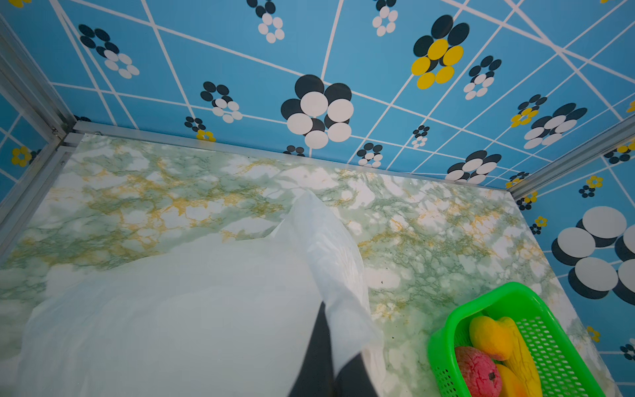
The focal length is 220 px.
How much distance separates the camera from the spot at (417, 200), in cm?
57.6
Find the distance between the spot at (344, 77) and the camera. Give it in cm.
40.3
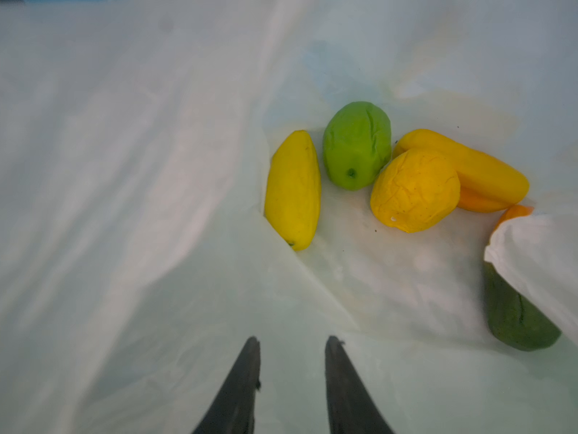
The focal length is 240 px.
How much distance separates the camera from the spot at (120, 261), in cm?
23.3
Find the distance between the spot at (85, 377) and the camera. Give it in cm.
19.0
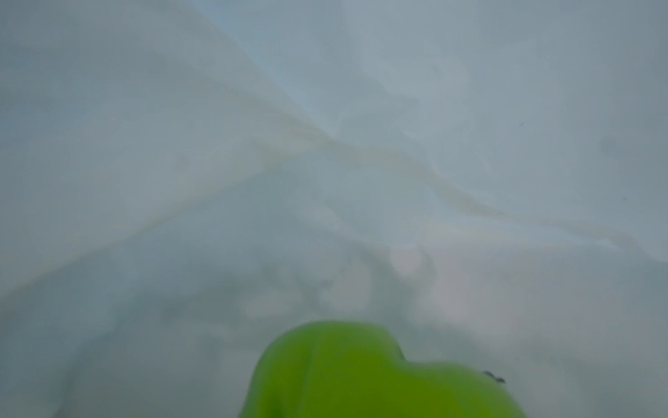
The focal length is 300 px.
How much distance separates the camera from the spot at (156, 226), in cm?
14.9
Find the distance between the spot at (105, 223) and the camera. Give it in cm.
15.0
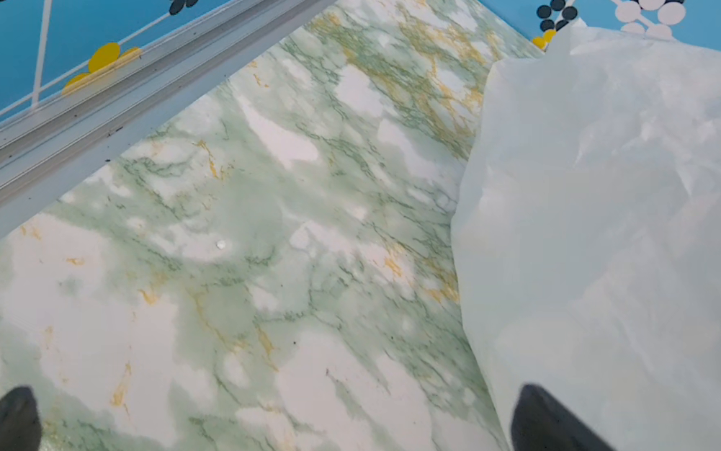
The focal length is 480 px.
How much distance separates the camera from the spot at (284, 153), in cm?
31.0
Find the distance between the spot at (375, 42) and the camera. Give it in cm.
40.5
